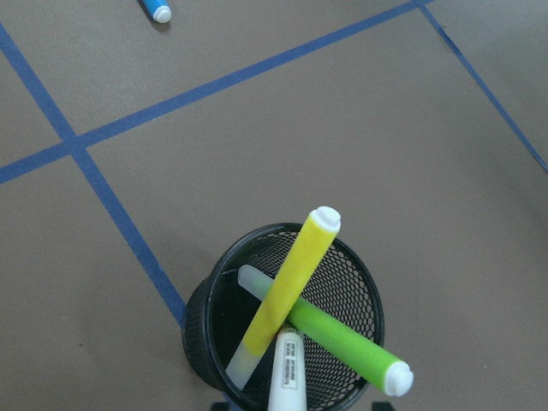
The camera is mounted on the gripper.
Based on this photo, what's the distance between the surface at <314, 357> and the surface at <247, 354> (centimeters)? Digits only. 4.2
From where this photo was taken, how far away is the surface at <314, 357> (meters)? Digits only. 0.234
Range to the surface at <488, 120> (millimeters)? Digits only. 419
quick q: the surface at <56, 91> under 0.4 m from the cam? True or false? true
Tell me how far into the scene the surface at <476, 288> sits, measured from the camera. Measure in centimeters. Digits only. 34.3
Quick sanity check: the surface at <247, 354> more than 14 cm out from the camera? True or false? true
